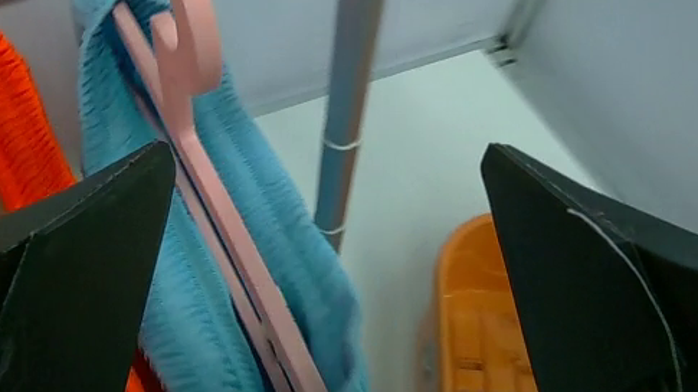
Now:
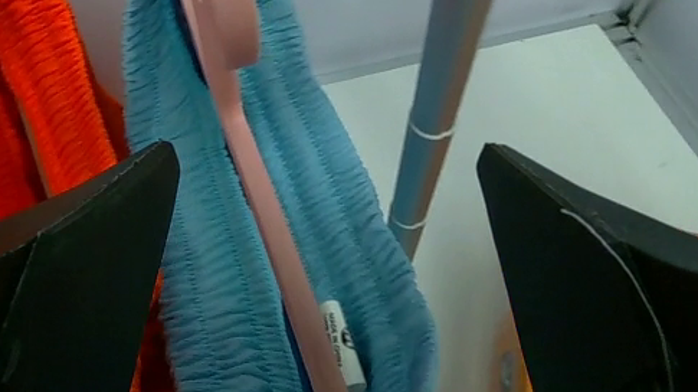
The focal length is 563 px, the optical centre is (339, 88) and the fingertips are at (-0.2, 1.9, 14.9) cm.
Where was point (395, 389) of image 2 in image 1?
[331, 346]
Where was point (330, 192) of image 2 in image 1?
[263, 201]
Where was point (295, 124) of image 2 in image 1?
[229, 147]
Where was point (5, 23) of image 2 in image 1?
out of view
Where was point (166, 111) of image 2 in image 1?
[117, 145]
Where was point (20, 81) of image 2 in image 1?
out of view
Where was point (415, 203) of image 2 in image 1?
[334, 210]
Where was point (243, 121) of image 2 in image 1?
[196, 140]
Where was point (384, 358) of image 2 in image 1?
[320, 325]
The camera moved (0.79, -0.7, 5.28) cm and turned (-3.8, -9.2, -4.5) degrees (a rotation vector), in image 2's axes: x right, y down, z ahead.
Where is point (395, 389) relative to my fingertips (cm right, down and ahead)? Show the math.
Same point in image 1: (331, 346)
Lens distortion: small
Without the rotation = (331, 346) rotated by (3.8, 9.2, 4.5) degrees = (402, 306)
Parallax in y = 306 - 389 = -83 px
Pixels from centre = 306 - 88 = 218 px
Depth = (focal length × move down - pixels from centre × move ahead) / parallax = (563 × (-0.7) - 218 × 5.28) / (-83) = (-394.1 - 1151.04) / (-83) = -1545.14 / (-83) = 18.6 cm
Right of the camera = (x - centre x) × depth / focal length = (395 - 339) × 18.6 / 563 = 1.9 cm
Down from the camera = (y - centre y) × depth / focal length = (389 - 88) × 18.6 / 563 = 9.9 cm
From the fingertips = (right, down, depth) - fingertips = (1.9, 9.9, 18.6) - (-0.2, 1.9, 14.9) = (2.1, 8.0, 3.7) cm
Is that point where the fingertips would close? no
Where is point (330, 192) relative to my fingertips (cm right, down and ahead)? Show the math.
Same point in image 1: (263, 201)
Lens distortion: small
Without the rotation = (263, 201) rotated by (3.8, 9.2, 4.5) degrees = (347, 159)
Parallax in y = 159 - 192 = -33 px
Pixels from centre = 159 - 88 = 71 px
Depth = (focal length × move down - pixels from centre × move ahead) / parallax = (563 × (-0.7) - 71 × 5.28) / (-33) = (-394.1 - 374.88) / (-33) = -768.98 / (-33) = 23.3 cm
Right of the camera = (x - centre x) × depth / focal length = (330 - 339) × 23.3 / 563 = -0.4 cm
Down from the camera = (y - centre y) × depth / focal length = (192 - 88) × 23.3 / 563 = 4.3 cm
From the fingertips = (right, down, depth) - fingertips = (-0.4, 4.3, 23.3) - (-0.2, 1.9, 14.9) = (-0.2, 2.4, 8.4) cm
Is that point where the fingertips would close? no
